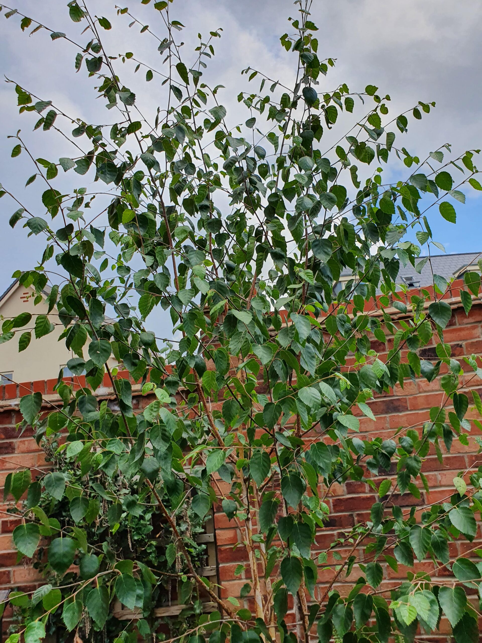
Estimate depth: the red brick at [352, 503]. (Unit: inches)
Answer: around 122 inches
